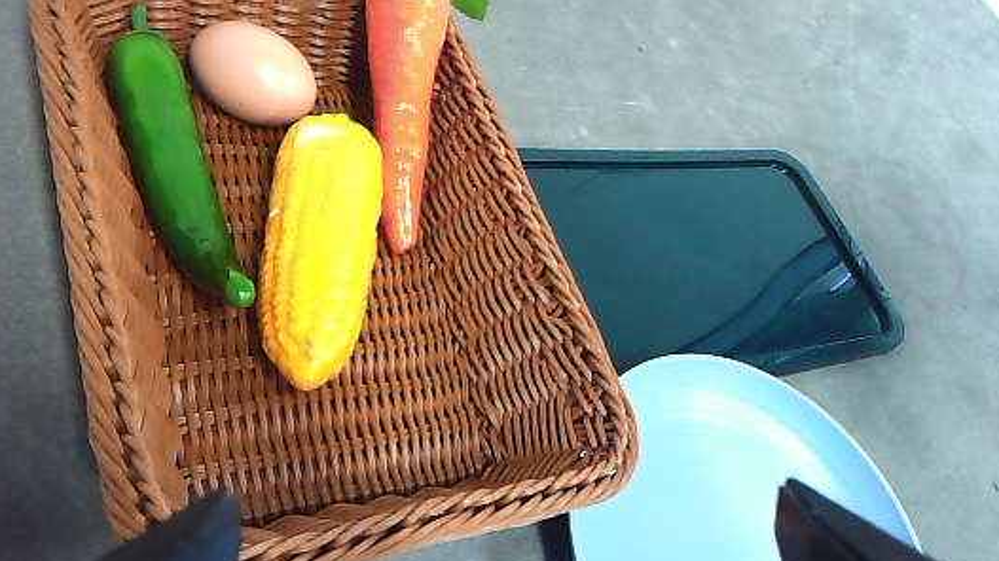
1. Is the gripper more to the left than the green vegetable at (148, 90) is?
No
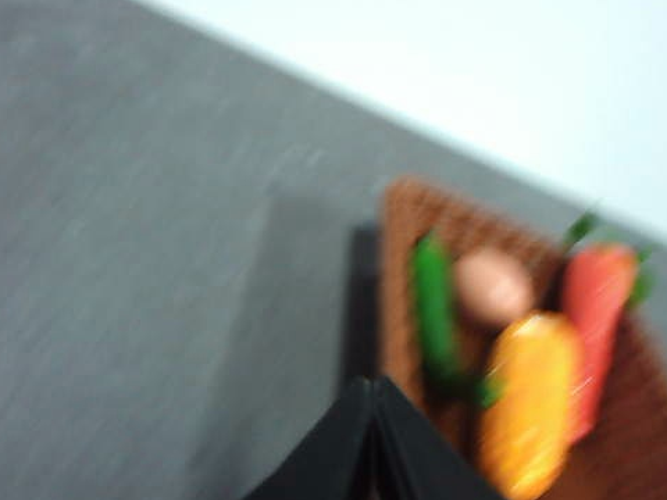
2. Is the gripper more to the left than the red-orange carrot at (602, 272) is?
Yes
